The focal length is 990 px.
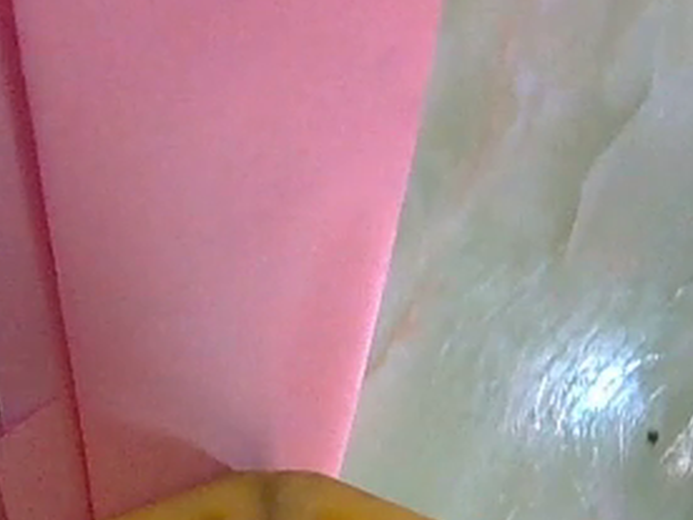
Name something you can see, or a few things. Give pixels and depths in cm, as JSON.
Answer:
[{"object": "pink paper plane", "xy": [207, 56], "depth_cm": 7.4}]

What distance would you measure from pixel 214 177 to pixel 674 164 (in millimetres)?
92

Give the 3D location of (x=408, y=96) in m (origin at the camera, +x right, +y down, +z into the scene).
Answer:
(0.006, -0.016, 0.094)

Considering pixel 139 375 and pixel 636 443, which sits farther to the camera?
pixel 636 443

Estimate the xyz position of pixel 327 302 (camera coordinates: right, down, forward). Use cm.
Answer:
(-0.2, 0.4, 9.3)

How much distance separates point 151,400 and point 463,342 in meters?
0.048

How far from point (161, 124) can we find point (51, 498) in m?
0.031

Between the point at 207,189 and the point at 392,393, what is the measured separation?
4.2cm

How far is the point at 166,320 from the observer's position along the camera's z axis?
79 mm

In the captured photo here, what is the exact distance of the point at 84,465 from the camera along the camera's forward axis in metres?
0.080

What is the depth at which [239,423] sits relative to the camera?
3.54 inches

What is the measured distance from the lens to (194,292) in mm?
80

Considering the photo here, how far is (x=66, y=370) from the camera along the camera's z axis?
0.076 m

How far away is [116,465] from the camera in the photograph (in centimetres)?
8.1

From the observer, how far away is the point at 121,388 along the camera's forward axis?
79 mm

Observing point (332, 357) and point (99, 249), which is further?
point (332, 357)

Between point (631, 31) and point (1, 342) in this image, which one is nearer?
point (1, 342)

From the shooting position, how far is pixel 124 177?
2.82 inches
